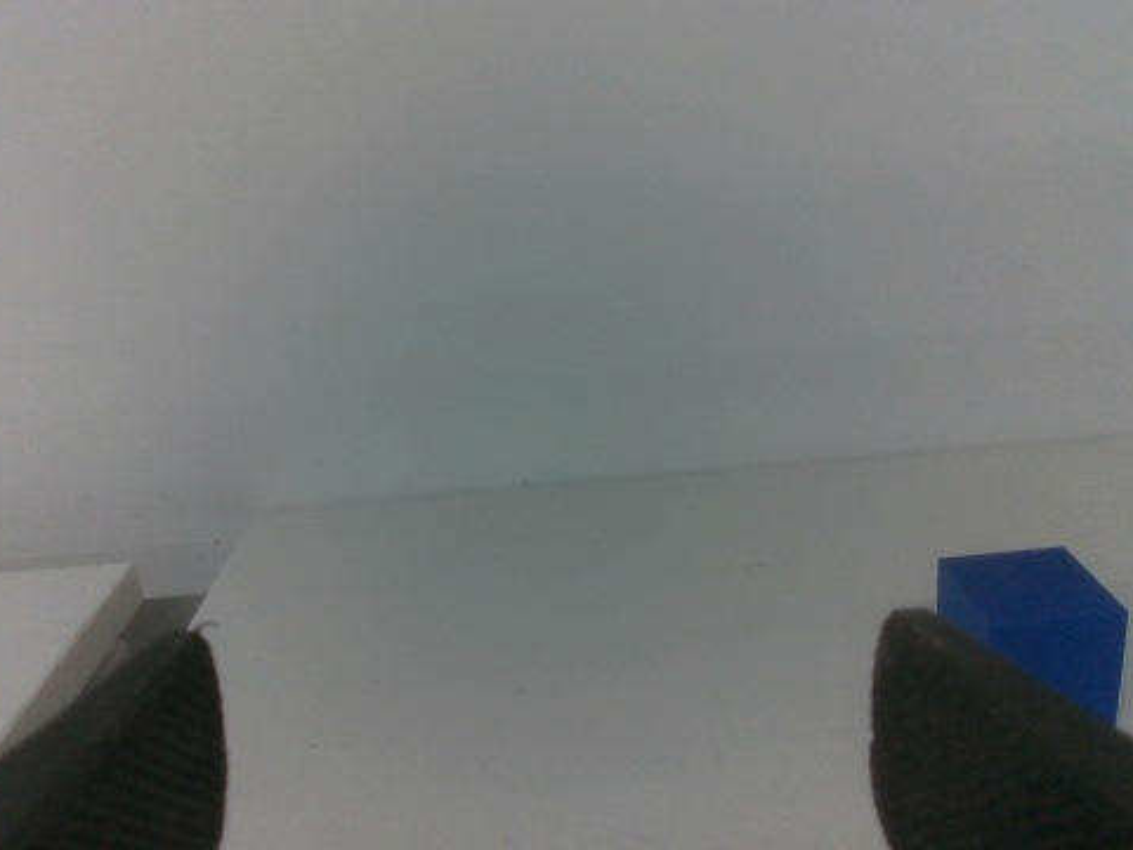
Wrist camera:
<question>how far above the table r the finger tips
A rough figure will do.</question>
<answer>The drop is 20 centimetres.</answer>
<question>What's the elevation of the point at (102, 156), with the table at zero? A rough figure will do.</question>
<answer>Its height is 22 centimetres.</answer>
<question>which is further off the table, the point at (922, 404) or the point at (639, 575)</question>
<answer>It's the point at (922, 404).</answer>
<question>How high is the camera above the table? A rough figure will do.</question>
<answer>The camera is at 27 centimetres.</answer>
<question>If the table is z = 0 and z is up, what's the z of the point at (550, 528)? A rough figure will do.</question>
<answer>Its height is 0 centimetres.</answer>
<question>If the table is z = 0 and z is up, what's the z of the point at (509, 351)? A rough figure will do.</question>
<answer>It's 9 centimetres up.</answer>
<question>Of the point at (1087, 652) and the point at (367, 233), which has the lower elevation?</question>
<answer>It's the point at (1087, 652).</answer>
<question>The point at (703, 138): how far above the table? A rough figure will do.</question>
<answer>It's 20 centimetres up.</answer>
